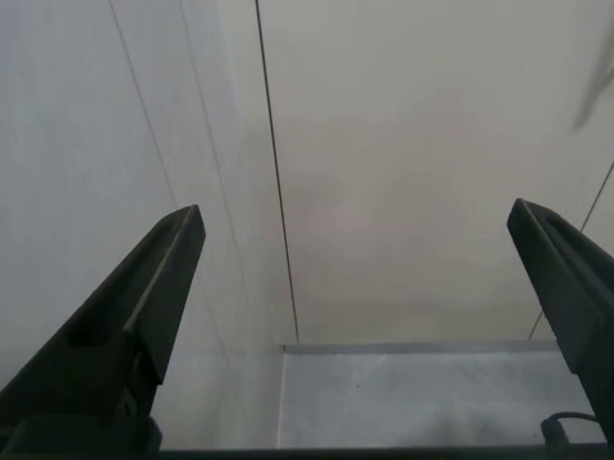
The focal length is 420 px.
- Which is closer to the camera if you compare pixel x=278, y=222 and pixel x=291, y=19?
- The closer one is pixel x=291, y=19.
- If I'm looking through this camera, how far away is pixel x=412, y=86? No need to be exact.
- Around 41 cm.
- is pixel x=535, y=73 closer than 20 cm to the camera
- no
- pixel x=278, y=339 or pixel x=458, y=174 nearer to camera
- pixel x=458, y=174
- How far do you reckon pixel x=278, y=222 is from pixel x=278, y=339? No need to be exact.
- Estimated: 24 cm.
